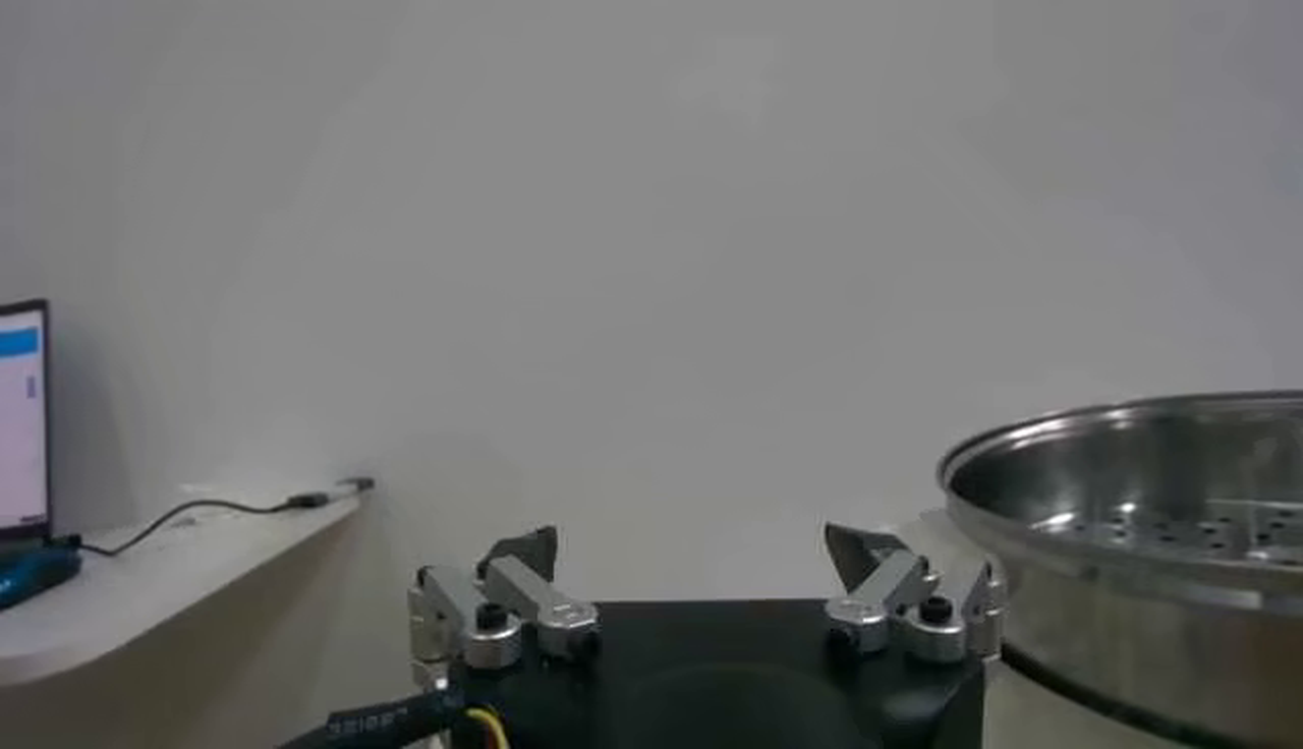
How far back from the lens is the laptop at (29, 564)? I'd say 499 millimetres.
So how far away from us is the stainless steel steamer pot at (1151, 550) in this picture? About 249 millimetres.
